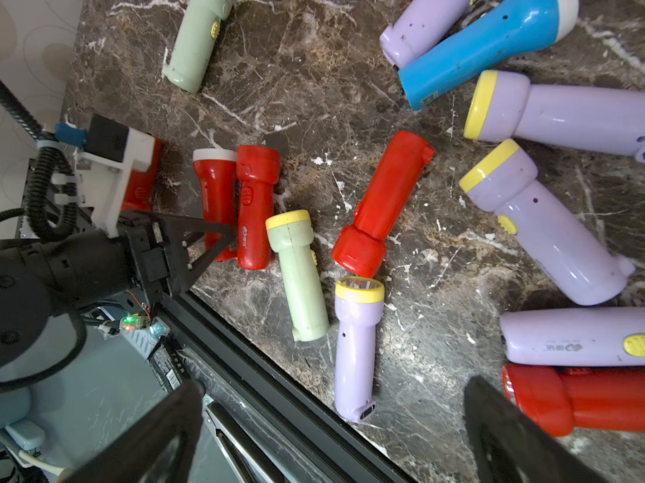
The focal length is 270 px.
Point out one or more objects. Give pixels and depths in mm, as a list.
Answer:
- lilac flashlight (354, 346): 241 mm

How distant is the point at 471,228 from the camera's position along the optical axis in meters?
0.23

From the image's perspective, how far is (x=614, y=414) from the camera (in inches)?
6.71

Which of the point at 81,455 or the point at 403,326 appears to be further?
the point at 81,455

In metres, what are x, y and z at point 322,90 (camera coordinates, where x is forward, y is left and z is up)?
(0.284, 0.000, 0.148)

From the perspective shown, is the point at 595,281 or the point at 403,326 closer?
the point at 595,281

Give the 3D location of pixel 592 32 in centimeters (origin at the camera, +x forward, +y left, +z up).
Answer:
(19.4, -20.3, 14.7)

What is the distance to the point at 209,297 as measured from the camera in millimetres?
360

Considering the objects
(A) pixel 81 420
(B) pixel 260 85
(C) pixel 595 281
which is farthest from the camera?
(A) pixel 81 420

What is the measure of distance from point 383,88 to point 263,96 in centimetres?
14.0

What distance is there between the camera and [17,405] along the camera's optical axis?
0.53 metres

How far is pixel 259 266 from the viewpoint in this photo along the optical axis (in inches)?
11.40

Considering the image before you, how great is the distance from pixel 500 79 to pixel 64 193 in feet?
1.10

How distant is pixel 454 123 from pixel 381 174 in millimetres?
79

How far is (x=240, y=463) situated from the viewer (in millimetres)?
320

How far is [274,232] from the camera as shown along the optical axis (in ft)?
0.86

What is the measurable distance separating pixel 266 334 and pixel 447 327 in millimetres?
201

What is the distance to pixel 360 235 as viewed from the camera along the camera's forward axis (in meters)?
0.23
